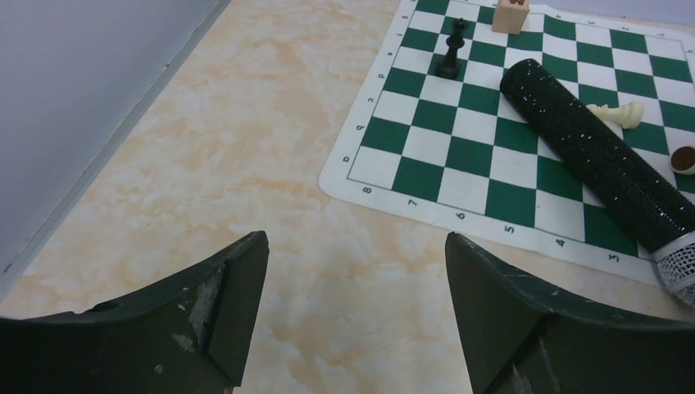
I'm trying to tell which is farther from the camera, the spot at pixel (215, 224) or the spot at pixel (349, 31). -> the spot at pixel (349, 31)
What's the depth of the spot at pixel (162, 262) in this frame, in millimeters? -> around 250 millimeters
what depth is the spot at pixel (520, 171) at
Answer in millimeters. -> around 293 millimeters
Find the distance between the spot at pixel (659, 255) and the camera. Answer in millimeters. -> around 230 millimeters
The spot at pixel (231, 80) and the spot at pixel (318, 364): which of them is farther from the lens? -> the spot at pixel (231, 80)
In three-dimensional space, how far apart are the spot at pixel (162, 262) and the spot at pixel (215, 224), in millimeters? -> around 44 millimeters
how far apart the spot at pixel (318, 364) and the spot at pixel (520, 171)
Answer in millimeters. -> around 217 millimeters
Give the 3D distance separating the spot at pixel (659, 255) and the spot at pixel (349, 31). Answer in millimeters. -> around 349 millimeters
